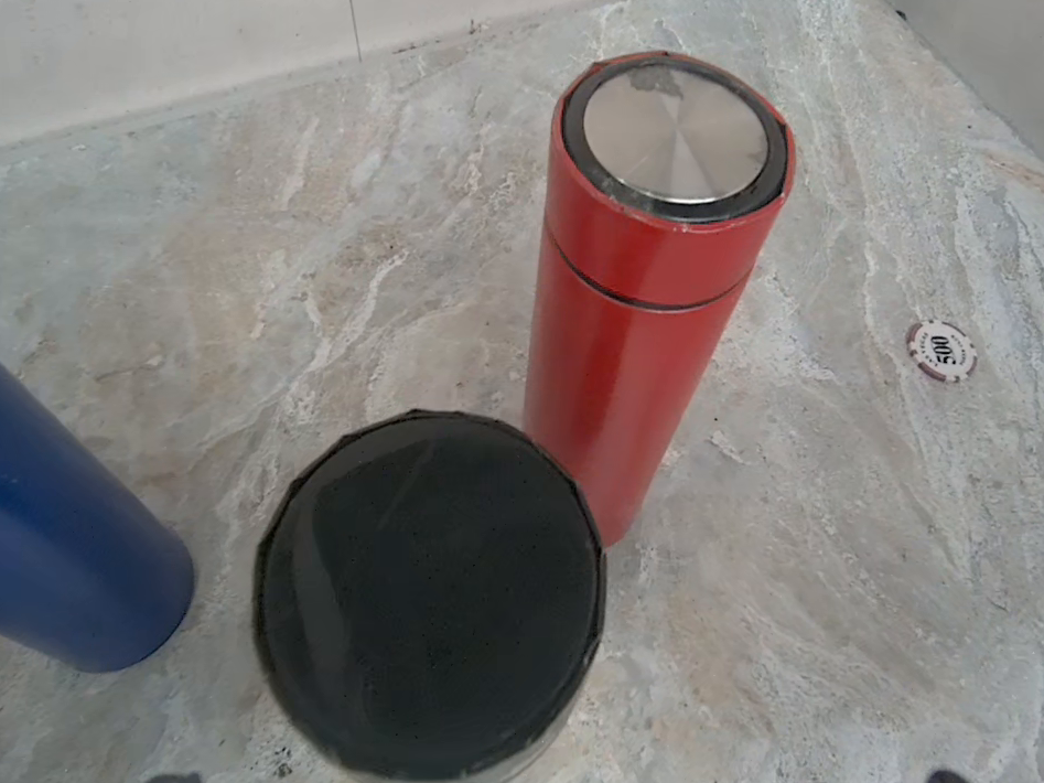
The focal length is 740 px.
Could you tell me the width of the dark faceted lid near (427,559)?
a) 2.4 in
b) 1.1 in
a) 2.4 in

